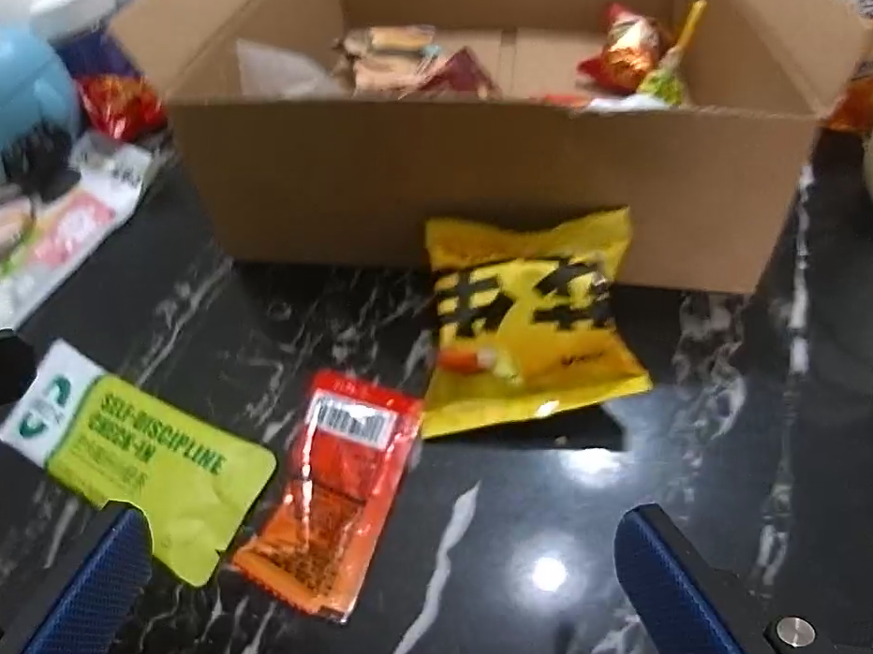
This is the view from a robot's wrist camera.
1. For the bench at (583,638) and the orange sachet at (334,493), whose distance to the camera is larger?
orange sachet
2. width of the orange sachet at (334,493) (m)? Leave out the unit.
0.034
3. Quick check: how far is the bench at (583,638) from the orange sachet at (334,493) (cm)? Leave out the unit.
8.8
